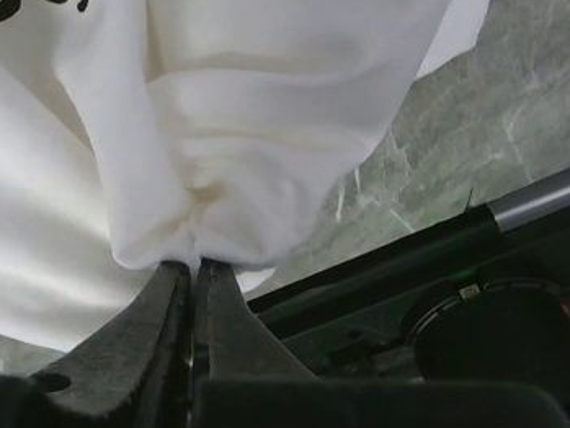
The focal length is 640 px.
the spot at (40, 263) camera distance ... 15.5 centimetres
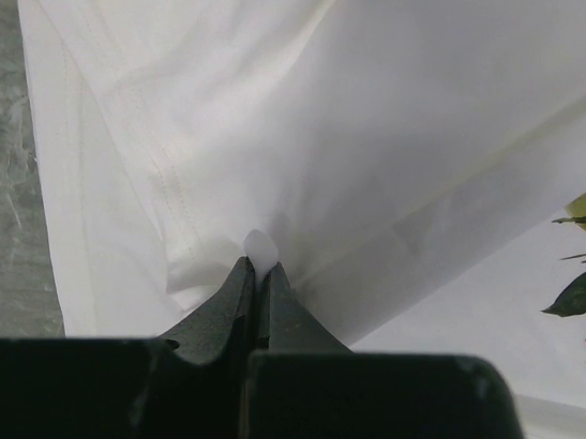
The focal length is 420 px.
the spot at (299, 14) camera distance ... 15.7 centimetres
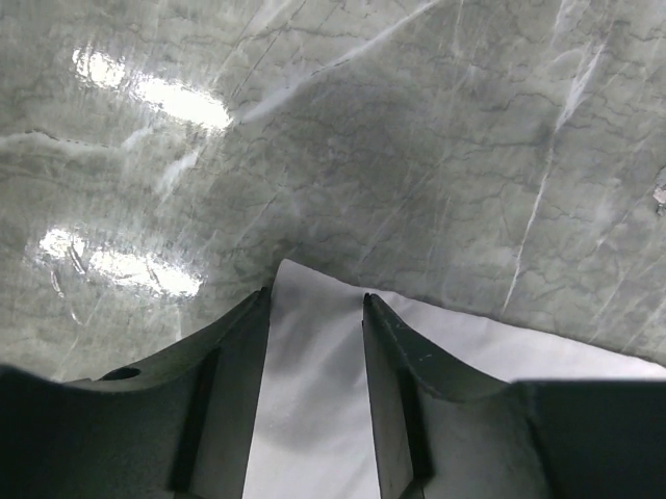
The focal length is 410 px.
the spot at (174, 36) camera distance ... 12.3 centimetres
